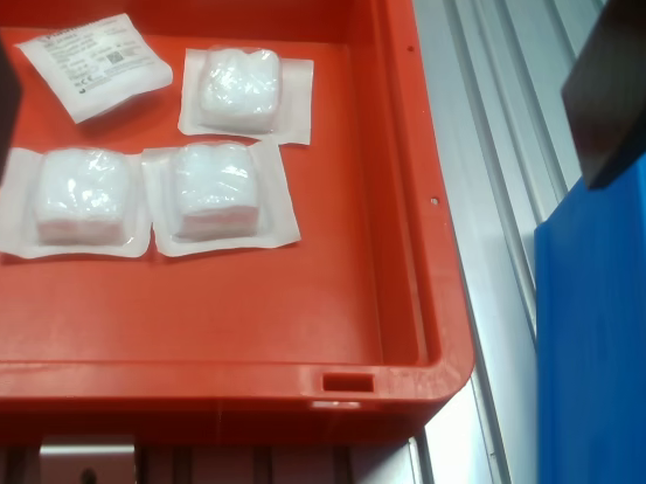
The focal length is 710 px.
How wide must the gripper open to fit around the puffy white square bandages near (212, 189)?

roughly 4.6 centimetres

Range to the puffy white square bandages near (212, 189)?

roughly 39.7 centimetres

